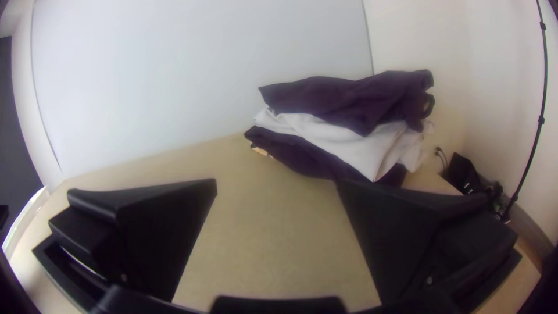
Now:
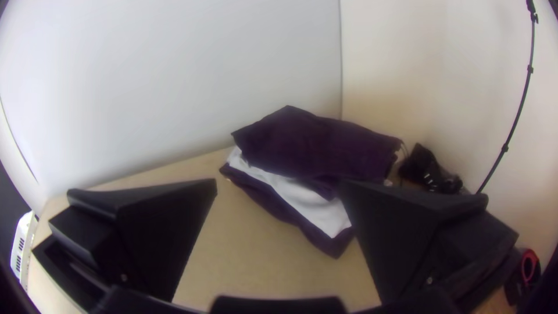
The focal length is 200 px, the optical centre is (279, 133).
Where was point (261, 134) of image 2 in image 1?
[290, 89]
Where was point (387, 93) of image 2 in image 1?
hidden
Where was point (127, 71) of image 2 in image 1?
[163, 58]
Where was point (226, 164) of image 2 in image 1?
[253, 126]
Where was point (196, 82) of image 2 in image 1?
[229, 71]
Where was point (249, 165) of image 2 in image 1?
[275, 114]
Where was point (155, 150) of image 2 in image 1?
[184, 139]
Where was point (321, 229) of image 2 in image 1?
[356, 168]
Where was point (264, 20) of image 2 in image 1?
[293, 16]
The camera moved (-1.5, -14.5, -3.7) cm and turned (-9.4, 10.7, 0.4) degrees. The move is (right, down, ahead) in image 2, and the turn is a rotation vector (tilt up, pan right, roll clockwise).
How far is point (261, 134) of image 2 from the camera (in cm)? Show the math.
In image 1: (290, 89)
Lens distortion: small
Without the rotation = (290, 89) rotated by (9.4, -10.7, -0.4) degrees = (252, 52)
Parallax in y = 52 - 134 = -82 px
Pixels from centre = 52 - 133 = -81 px
Depth = (focal length * move down - pixels from centre * move ahead) / parallax = (200 * (-14.5) - (-81) * (-3.7)) / (-82) = (-2900 - 299.7) / (-82) = -3199.7 / (-82) = 39.0 cm
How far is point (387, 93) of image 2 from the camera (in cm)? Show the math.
In image 1: hidden, so can't triangulate
Depth by eye: about 95.7 cm
